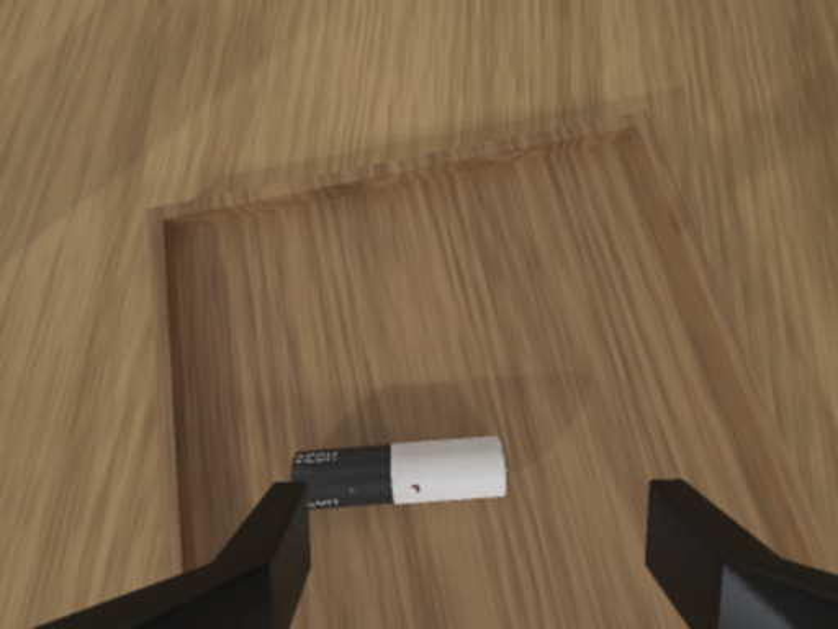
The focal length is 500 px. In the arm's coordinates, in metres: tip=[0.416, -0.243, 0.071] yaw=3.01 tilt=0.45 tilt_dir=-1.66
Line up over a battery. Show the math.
Battery: pixel (401, 472)
Going straight down, the gripper lands at: (460, 503)
Offset right in the image: about -0.018 m
Offset up in the image: about 0.010 m
Image right, in the arm's axes = (cos(yaw), sin(yaw)) = (cos(3.01), sin(3.01)) = (-0.991, 0.131)
Image up, in the arm's axes = (-sin(yaw), cos(yaw)) = (-0.131, -0.991)
Move = offset right * image right + offset up * image up = -0.018 * (-0.991, 0.131) + 0.010 * (-0.131, -0.991) = (0.017, -0.012) m
New position = tip + move = (0.416, -0.243) + (0.017, -0.012) = (0.433, -0.255) m
Length of the move = sqrt(0.017^2 + (-0.012)^2) = 0.021 m
Lined up before moving (within 0.02 m)? 0.021 >= 0.02, so no
